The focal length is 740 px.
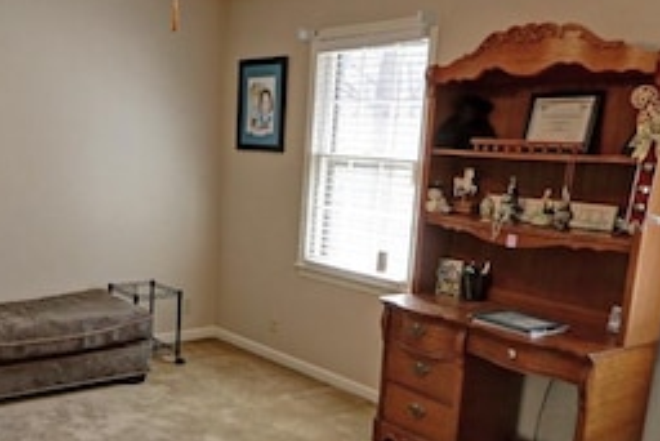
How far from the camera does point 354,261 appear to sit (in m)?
4.41

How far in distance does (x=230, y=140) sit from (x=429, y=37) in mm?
1715

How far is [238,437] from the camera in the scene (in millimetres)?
3538

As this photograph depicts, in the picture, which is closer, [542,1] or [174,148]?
[542,1]

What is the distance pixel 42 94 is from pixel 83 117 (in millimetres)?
300

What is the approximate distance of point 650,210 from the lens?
2.92 m

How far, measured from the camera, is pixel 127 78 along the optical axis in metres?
4.66

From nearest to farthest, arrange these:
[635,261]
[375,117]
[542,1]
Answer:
1. [635,261]
2. [542,1]
3. [375,117]

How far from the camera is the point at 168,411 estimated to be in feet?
12.4

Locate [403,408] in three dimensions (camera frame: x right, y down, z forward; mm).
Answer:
(320, 889, 3504)

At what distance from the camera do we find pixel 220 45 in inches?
202

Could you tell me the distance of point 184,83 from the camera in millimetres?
4950

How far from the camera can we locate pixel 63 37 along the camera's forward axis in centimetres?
432

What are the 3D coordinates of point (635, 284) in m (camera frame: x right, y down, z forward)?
(1.08, 0.25, 2.96)

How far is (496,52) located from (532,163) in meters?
0.56

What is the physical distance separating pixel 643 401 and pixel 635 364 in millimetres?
194

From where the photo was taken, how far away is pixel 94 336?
394cm

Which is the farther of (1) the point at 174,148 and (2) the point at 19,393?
(1) the point at 174,148

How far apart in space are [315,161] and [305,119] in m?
0.26

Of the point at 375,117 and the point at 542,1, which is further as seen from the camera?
the point at 375,117

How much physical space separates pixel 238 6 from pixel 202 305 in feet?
6.80

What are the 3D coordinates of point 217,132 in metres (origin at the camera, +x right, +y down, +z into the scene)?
(-0.82, -0.61, 5.19)

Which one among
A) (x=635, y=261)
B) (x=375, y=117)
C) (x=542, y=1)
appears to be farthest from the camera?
(x=375, y=117)
